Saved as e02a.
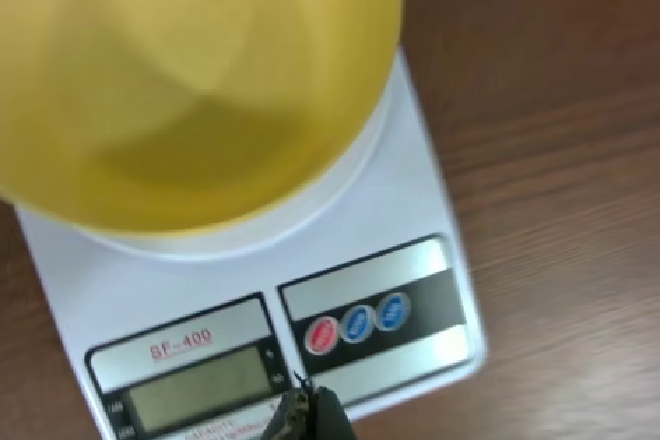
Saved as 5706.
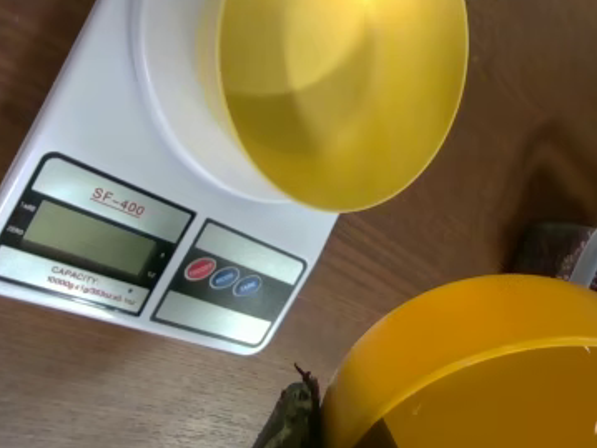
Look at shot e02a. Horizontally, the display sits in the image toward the left.
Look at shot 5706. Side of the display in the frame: left.
